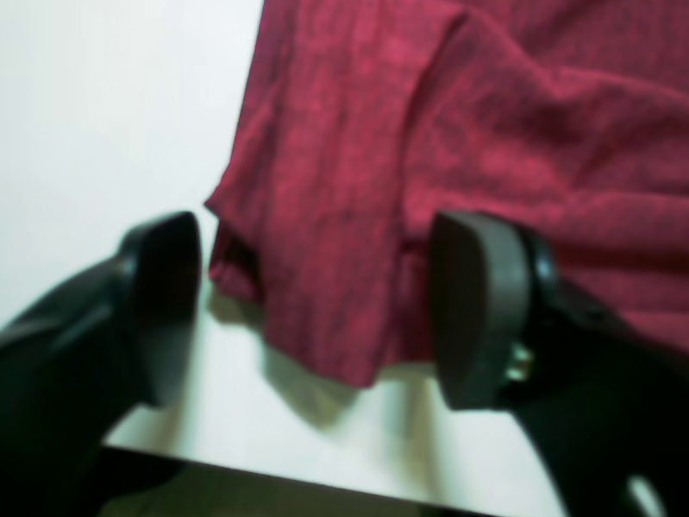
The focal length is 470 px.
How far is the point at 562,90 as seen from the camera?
13.3 centimetres

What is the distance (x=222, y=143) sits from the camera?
142 millimetres

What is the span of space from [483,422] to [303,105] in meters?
0.11

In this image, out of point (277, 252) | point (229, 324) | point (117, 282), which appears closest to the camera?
point (117, 282)

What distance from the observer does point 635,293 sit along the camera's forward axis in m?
0.13

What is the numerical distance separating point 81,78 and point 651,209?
0.563ft

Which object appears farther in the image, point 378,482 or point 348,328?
point 378,482

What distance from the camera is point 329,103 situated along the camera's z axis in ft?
0.39

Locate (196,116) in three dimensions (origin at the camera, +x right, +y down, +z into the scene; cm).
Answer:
(-4.6, -4.3, 14.2)

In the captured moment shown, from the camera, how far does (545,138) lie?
13.4 cm

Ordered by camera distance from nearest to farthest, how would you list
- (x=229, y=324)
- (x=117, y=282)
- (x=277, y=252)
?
(x=117, y=282) < (x=277, y=252) < (x=229, y=324)

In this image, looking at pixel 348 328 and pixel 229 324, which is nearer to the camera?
pixel 348 328

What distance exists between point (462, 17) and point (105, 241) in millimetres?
125

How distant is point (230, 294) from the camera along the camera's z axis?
0.14 meters

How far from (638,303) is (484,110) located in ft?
0.22

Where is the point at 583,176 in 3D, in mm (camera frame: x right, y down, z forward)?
(65, -22, 131)

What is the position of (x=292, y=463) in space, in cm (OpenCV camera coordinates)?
(-1.7, 6.5, 14.6)

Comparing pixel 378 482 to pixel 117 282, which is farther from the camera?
pixel 378 482

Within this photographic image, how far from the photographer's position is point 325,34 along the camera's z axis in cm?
12.4

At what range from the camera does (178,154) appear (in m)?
0.14

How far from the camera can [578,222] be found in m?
0.12

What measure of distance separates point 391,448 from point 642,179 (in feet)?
0.35

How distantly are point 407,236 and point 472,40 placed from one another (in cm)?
5.9
